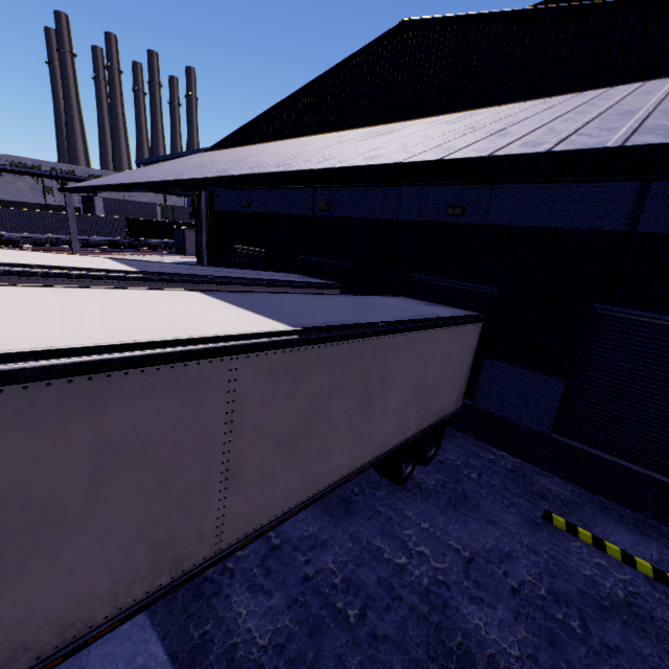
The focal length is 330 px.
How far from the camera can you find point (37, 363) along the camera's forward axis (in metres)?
2.26

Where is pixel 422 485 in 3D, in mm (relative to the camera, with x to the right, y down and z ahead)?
(2112, 3612, 8000)

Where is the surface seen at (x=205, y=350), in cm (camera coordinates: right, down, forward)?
(-121, 15, 314)

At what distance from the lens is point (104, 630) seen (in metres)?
3.11

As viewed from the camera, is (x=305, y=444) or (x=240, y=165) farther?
(x=240, y=165)

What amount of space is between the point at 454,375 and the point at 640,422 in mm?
4007

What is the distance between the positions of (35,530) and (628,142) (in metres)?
5.29

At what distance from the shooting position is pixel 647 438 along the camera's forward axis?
7.39 m

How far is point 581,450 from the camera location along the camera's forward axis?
8086mm

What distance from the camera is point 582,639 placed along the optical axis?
5035 mm

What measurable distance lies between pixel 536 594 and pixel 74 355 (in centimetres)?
751

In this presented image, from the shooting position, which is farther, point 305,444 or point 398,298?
point 398,298

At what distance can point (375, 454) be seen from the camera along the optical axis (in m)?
6.38

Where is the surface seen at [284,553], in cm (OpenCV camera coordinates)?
(-86, 377, 577)

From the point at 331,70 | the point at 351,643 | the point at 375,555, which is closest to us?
the point at 351,643

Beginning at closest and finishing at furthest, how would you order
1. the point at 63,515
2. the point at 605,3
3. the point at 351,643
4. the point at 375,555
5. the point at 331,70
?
the point at 63,515 → the point at 351,643 → the point at 375,555 → the point at 605,3 → the point at 331,70

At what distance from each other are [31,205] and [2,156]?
6.27m

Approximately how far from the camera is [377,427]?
615 centimetres

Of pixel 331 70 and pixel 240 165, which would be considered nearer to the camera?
pixel 240 165

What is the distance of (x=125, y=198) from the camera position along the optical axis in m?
55.0

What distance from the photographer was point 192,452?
3350 mm

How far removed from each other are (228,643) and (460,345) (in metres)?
7.04

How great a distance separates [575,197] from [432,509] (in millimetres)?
7557
